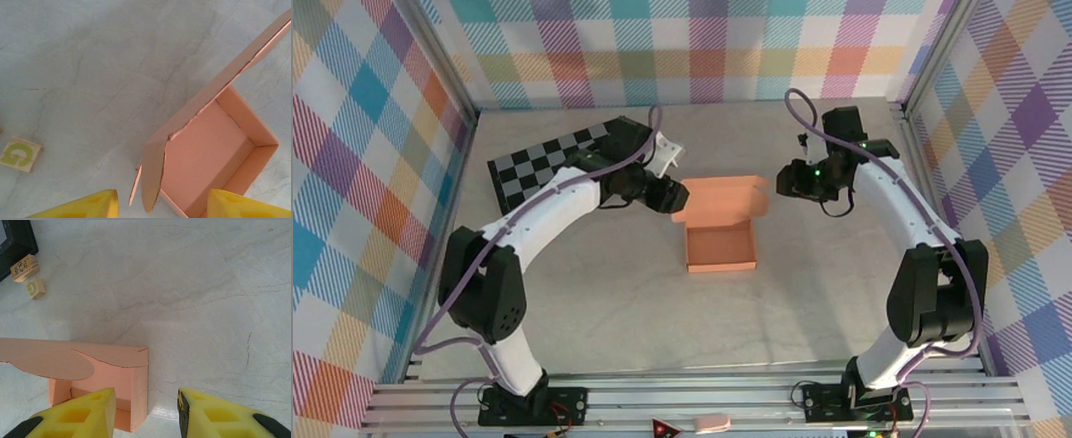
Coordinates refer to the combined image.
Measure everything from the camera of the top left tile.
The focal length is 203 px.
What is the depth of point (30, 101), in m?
0.224
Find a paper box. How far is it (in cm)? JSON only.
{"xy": [211, 155], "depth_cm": 26.8}
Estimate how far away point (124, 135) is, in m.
0.245
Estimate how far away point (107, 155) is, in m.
0.236
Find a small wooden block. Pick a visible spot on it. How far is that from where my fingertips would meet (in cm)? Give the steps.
Where the fingertips would meet: pixel (163, 201), depth ≈ 9.3 cm
Small wooden block: pixel (19, 153), depth ≈ 20.0 cm
Ahead = object depth − fingertip depth = 20.0 − 9.3 = 10.7 cm
Right of the fingertips ≈ -14.3 cm
Down from the fingertips ≈ -0.6 cm
Total distance = √(ahead² + right² + down²) = √(10.7² + (-14.3)² + (-0.6)²) = 17.9 cm
